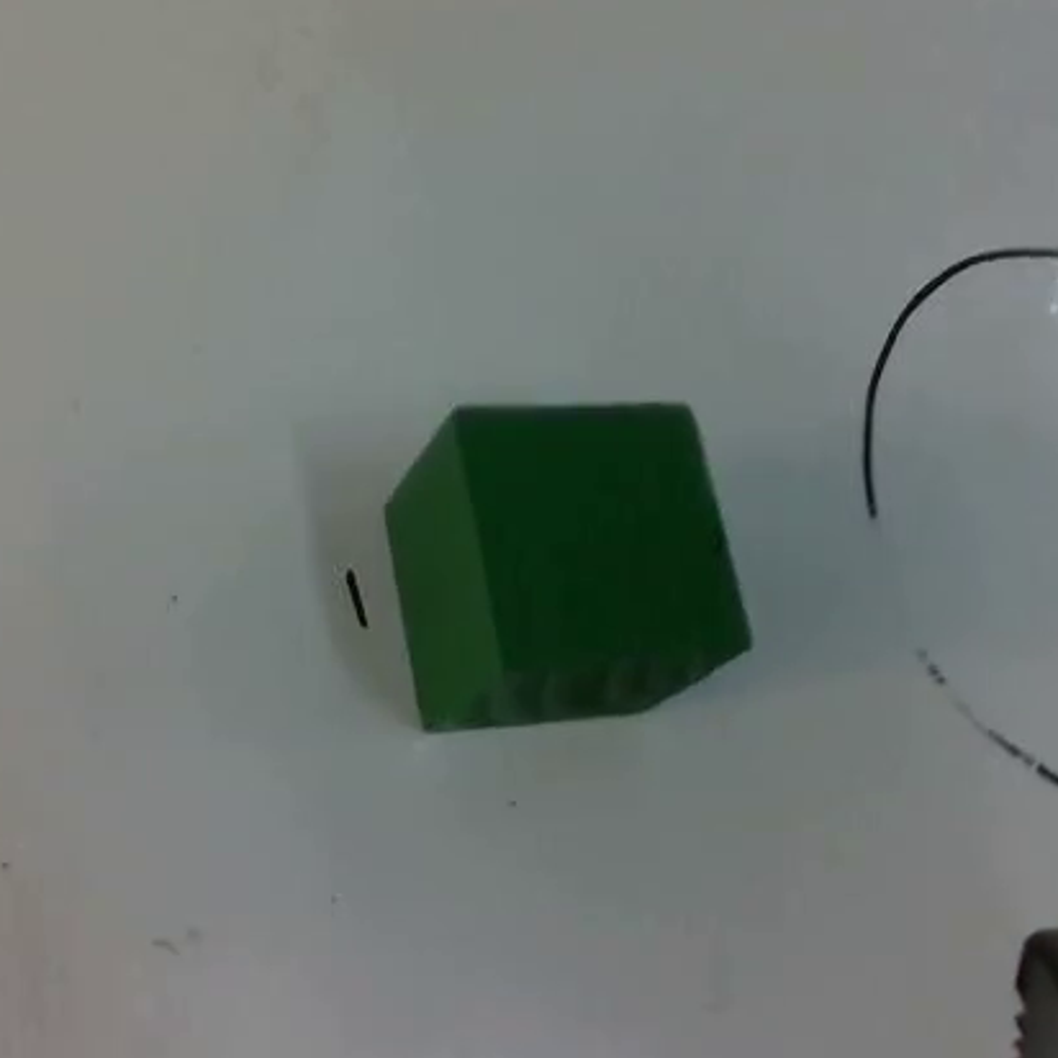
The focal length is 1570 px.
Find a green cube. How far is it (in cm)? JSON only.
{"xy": [566, 561], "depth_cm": 27.5}
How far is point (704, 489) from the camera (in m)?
0.290
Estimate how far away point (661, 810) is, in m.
0.322
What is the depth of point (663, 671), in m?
0.286
